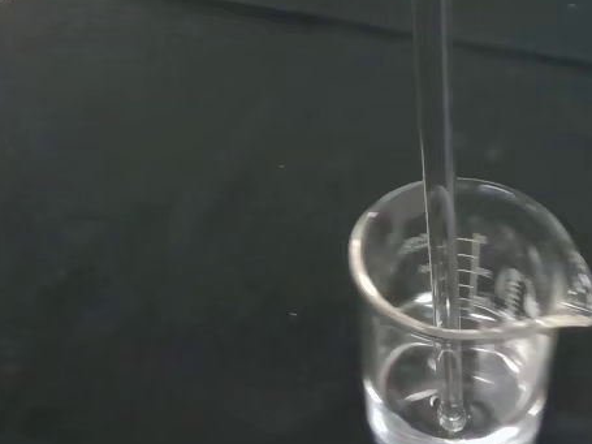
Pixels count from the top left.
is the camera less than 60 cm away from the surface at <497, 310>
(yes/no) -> Yes
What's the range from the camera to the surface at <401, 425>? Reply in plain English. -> Somewhere near 28.6 cm.
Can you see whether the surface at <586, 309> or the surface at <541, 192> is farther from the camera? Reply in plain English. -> Farther: the surface at <541, 192>
